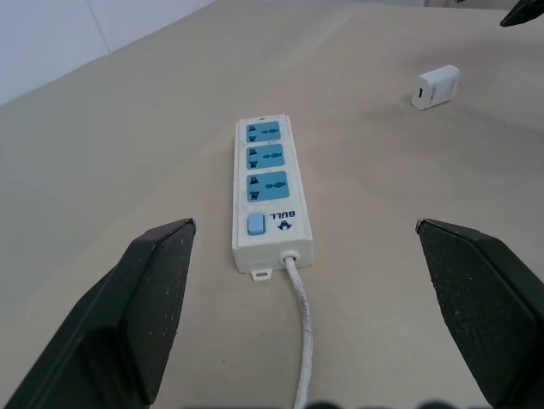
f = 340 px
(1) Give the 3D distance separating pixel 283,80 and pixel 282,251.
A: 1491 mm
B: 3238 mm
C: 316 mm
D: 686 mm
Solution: C
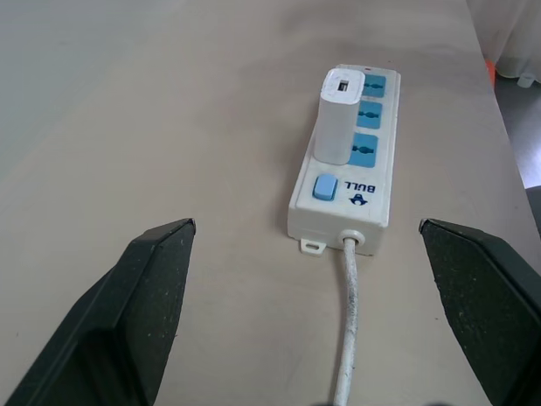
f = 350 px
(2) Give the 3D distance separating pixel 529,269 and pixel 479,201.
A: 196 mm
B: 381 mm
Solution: A
